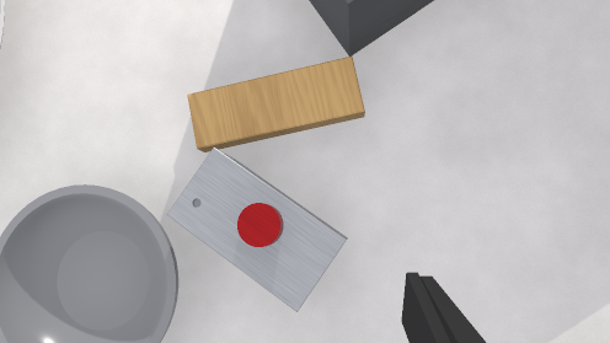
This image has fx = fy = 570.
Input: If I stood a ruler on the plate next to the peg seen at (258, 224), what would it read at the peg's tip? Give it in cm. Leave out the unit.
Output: 1.2
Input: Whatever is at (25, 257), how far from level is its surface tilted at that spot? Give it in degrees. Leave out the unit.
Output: 53
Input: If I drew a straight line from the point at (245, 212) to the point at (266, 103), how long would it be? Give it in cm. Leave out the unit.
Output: 8.2
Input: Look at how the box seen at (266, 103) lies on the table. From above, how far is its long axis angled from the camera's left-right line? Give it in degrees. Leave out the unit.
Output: 12
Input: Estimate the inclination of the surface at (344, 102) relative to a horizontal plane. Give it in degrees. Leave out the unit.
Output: 0
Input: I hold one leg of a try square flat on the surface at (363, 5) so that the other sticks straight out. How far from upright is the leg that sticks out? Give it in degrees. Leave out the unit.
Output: 90
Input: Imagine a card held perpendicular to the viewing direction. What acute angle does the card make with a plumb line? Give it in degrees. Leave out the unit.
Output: 83
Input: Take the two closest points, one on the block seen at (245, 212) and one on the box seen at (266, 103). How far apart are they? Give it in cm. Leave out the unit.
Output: 0.8
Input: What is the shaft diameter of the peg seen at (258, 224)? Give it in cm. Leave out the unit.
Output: 2.2
